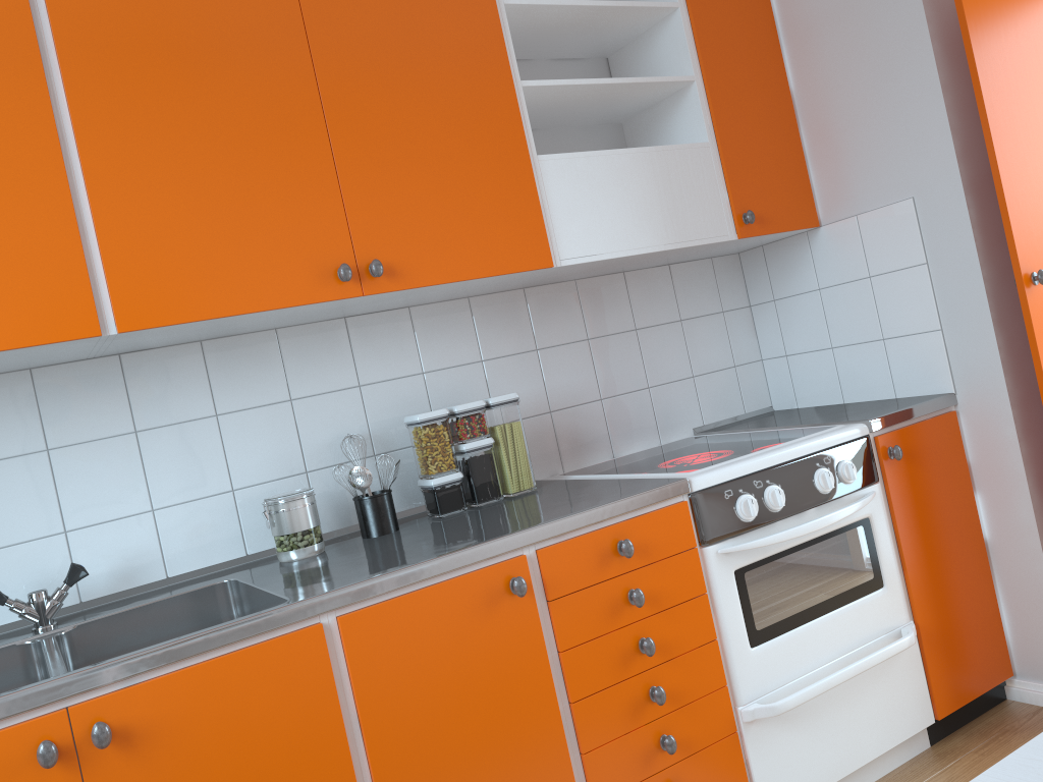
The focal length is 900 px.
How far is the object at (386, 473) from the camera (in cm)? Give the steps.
Opposite edges: (387, 453), (389, 489)
Physical span ≈ 8.7 cm
Span in pixels = √((389 − 387)² + (489 − 453)²) = 36 px
Distance = focal length × physical span / span in pixels = 900 × 8.7 / 36 = 217.5 cm
